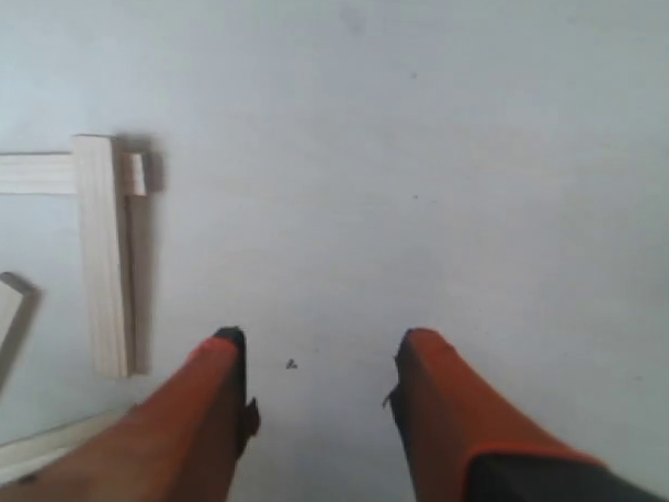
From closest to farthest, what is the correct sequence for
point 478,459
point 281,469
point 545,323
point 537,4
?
point 478,459, point 537,4, point 545,323, point 281,469

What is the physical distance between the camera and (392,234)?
0.690 ft

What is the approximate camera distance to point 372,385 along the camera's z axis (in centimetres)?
22.8

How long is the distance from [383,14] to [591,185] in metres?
0.096

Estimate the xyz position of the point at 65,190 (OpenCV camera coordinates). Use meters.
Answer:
(-0.114, -0.026, 0.229)

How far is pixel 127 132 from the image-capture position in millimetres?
222

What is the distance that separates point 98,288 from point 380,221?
0.410 feet

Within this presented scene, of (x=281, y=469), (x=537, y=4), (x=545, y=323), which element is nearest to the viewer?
(x=537, y=4)

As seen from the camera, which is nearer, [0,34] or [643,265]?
[643,265]

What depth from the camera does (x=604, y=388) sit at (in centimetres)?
20.9

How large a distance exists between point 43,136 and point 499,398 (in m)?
0.218

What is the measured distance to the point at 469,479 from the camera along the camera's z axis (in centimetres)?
7.5

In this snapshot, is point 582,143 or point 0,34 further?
point 0,34

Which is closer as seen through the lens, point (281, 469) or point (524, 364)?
point (524, 364)

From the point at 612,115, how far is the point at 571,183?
2.6cm

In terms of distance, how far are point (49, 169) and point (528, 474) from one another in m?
0.224

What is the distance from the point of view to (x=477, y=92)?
0.630ft

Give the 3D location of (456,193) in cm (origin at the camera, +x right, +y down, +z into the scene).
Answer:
(4.6, -2.2, 20.2)

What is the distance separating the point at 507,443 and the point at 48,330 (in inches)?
9.28

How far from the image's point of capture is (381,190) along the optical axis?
8.14 inches

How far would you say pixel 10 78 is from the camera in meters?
0.229

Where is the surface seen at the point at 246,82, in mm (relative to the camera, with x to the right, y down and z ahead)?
(-34, -66, 208)

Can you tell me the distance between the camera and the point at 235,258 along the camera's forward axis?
0.226 m
